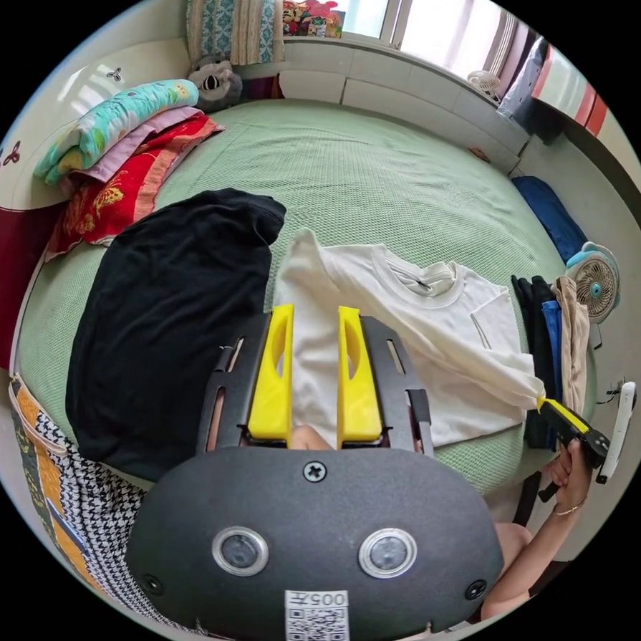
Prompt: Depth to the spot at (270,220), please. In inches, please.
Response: The camera is 9.7 inches from the spot at (270,220).

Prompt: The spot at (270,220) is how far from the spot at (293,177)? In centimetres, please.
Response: About 24.1 centimetres, straight-line.

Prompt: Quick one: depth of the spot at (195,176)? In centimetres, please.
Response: Somewhere near 38.7 centimetres.

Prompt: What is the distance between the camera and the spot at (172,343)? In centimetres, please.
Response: It's about 19.8 centimetres away.

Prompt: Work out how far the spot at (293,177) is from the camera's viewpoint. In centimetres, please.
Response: It's about 39.2 centimetres away.

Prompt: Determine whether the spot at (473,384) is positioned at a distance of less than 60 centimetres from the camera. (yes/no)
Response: Yes

